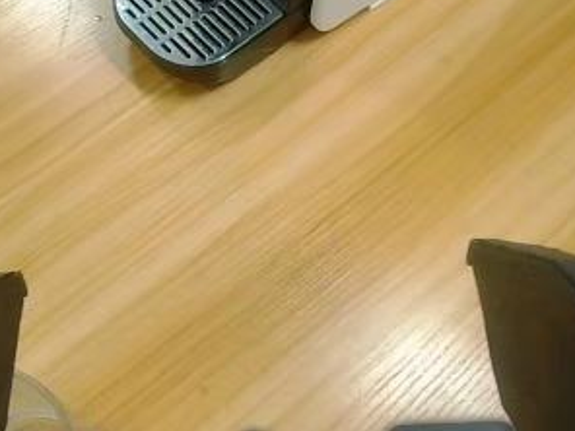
1. Relative to the camera, is point 414,68 nearer than point 154,299? Answer yes or no.
No
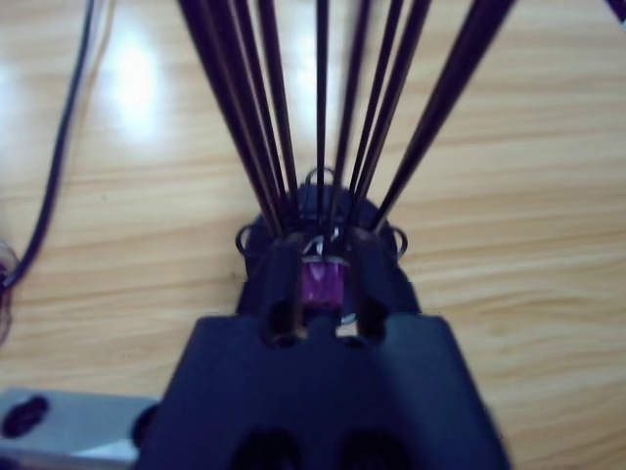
2. Relative to the camera, is point 604,65 nearer than point 111,299? Answer yes or no.
No
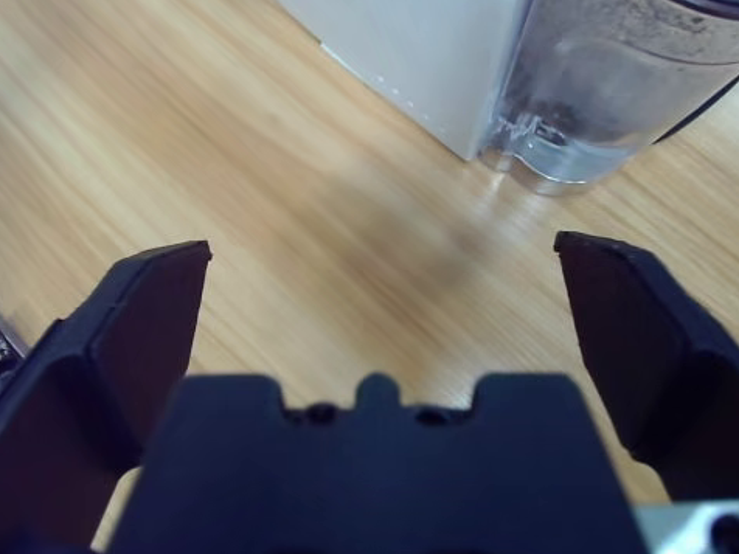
3. Relative to the camera, is point 516,269 nearer than point 659,402? Answer yes or no.
No
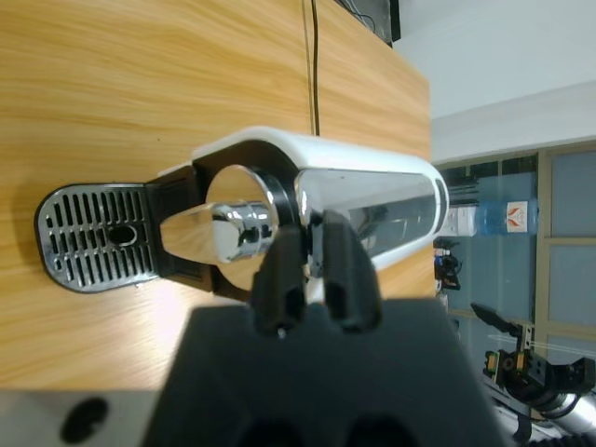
4. Relative to the camera, is point 157,167 nearer than point 266,87? Answer yes or no.
Yes
